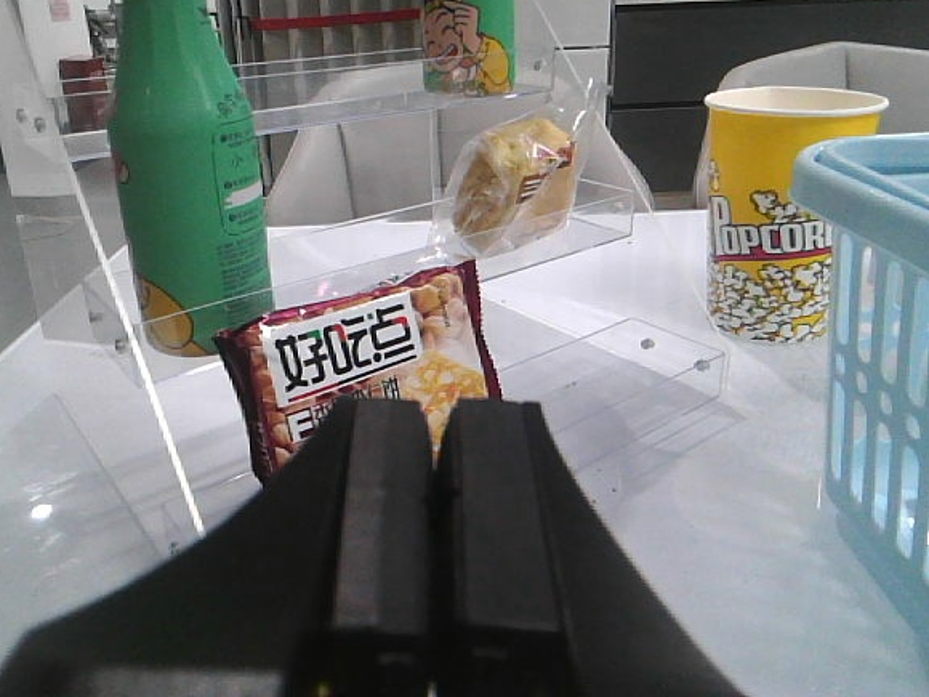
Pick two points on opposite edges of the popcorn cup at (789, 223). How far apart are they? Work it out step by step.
Actual size ≈ 19.4 cm
Opposite edges: (784, 341), (797, 86)
Apparent size = √((797 - 784)² + (341 - 86)²) = 255 px
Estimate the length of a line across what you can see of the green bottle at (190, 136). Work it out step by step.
Actual size ≈ 6.5 cm
Opposite edges: (111, 150), (254, 125)
Apparent size = √((254 - 111)² + (150 - 125)²) = 145 px
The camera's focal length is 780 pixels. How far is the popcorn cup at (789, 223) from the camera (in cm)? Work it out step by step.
Depth = focal length · actual size / apparent size = 780 · 19.4 / 255 = 59.3 cm
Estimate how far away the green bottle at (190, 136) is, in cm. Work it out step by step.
Depth = focal length · actual size / apparent size = 780 · 6.5 / 145 = 35.0 cm
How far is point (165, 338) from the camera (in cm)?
37.6
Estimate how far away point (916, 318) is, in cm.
30.4
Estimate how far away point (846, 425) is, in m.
0.38
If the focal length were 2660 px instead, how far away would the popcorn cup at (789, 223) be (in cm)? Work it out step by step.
Depth = focal length · actual size / apparent size = 2660 · 19.4 / 255 = 202.4 cm
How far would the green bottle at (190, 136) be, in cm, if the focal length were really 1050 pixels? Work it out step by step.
Depth = focal length · actual size / apparent size = 1050 · 6.5 / 145 = 47.1 cm
